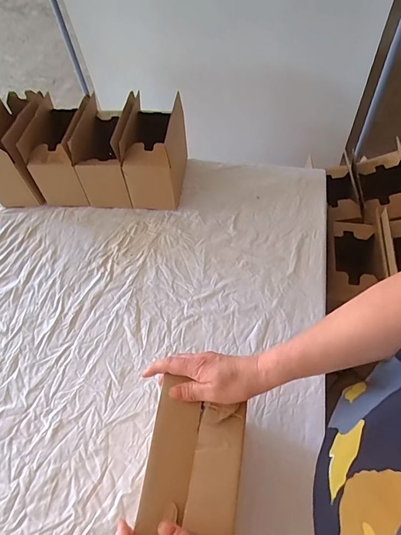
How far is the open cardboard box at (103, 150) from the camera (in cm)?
88.7
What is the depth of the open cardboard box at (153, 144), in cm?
88.4
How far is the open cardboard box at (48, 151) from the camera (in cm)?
89.4
